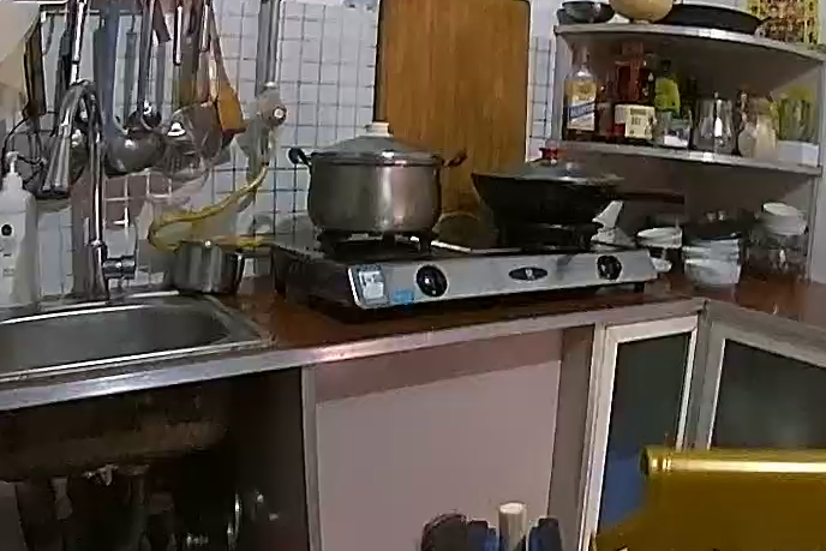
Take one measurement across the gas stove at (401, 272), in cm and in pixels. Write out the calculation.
Actual size ≈ 75.2 cm
Edges: (271, 267), (642, 284)
Size in the image = sqrt((642 - 271)^2 + (284 - 267)^2) = 371 px
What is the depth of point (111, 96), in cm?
119.5
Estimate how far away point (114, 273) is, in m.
1.24
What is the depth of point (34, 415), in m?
0.86
